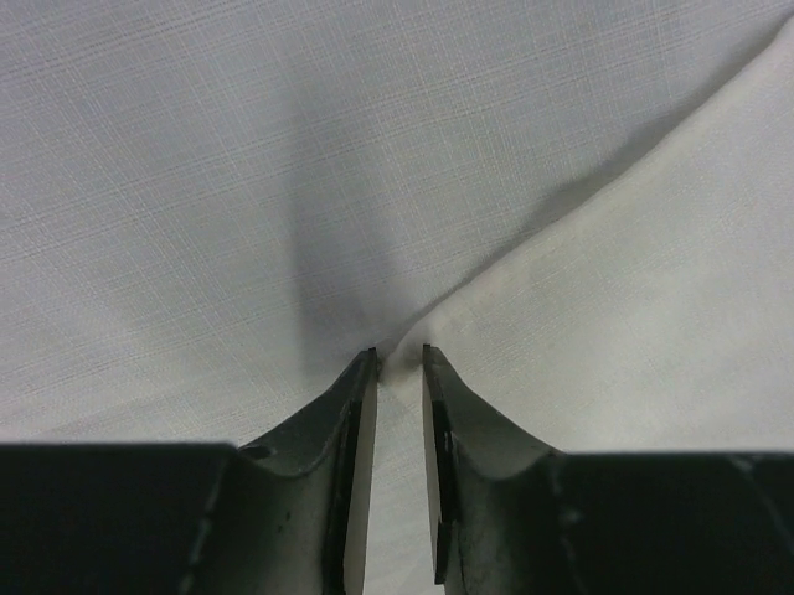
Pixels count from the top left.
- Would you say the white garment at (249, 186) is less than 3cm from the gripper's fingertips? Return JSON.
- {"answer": false}
